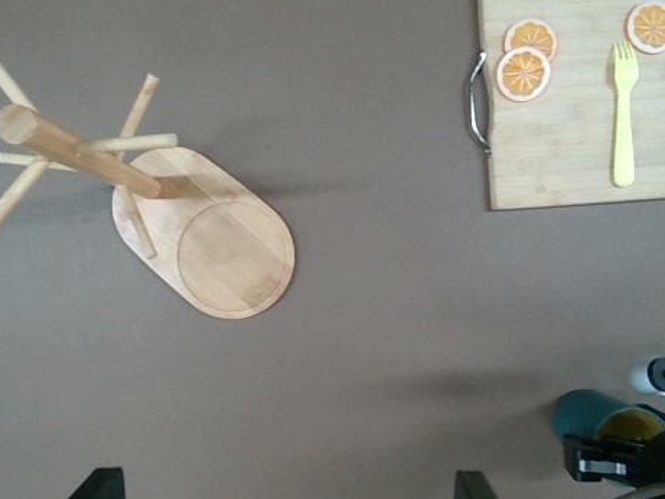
From this vantage point, how far off is pixel (20, 32)?
0.626 metres
does pixel (209, 306) sit further than 0.9 metres away from the lens
True or false?
False
Pixel (439, 71) to pixel (6, 170), how far?
0.495 metres
What is the distance between the camera and pixel (439, 71)?
0.642 metres
